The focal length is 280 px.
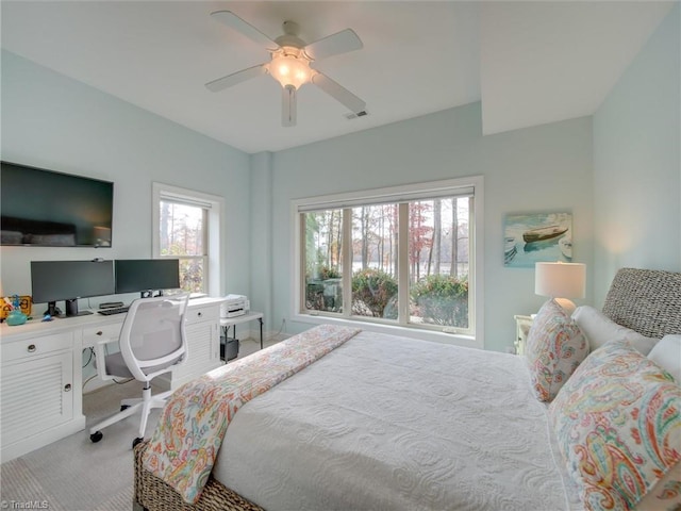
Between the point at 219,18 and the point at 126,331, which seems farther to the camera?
the point at 126,331

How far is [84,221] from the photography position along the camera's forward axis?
2.49m

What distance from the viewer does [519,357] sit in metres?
1.81

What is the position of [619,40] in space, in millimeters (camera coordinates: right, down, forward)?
(1519, -1166, 1524)

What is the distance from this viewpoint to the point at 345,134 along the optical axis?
3576mm

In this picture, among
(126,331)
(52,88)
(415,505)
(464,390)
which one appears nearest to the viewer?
(415,505)

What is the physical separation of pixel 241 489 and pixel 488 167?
309 centimetres

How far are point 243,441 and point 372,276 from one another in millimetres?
2732

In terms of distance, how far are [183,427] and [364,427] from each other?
0.76 metres

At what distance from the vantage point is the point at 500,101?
2.20 m

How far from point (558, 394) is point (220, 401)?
4.45ft

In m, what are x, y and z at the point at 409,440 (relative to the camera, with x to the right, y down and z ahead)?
(0.24, 0.64, 0.97)

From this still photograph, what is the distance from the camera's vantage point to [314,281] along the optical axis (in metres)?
4.08

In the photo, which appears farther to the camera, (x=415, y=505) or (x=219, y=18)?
(x=219, y=18)

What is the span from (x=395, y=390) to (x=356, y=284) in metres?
2.43

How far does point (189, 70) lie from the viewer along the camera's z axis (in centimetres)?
231

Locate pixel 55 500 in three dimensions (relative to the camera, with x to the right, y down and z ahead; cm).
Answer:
(-149, 129, 147)

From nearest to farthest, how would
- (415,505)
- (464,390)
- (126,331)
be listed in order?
(415,505) → (464,390) → (126,331)

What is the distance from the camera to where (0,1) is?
1.72m

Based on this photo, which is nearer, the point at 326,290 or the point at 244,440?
the point at 244,440

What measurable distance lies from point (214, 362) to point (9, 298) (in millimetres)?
1703

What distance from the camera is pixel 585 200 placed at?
7.99 ft

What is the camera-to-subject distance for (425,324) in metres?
3.28
